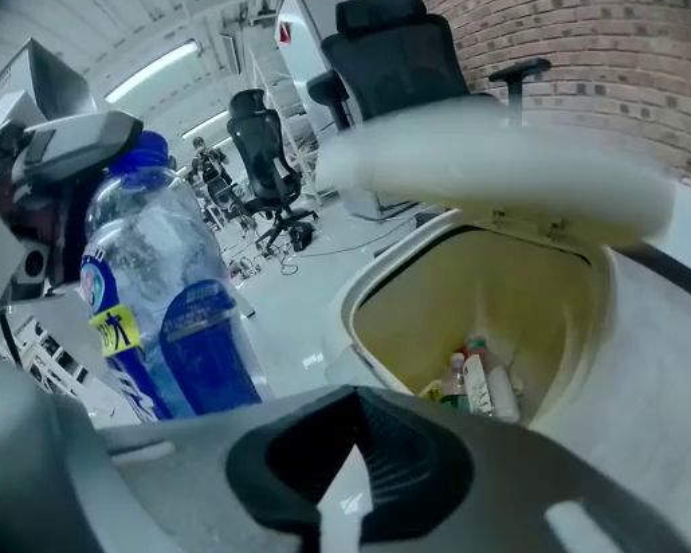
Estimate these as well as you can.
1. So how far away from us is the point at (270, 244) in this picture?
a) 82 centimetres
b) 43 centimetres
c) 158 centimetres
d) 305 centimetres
c)
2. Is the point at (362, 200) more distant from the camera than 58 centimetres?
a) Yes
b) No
a)
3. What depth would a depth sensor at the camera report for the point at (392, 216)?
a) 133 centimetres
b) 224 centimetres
a)
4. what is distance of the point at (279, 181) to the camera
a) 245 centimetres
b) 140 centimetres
b)
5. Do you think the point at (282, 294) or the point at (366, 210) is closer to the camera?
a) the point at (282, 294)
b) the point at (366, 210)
a)
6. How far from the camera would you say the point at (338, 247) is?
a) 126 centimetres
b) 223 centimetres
a)
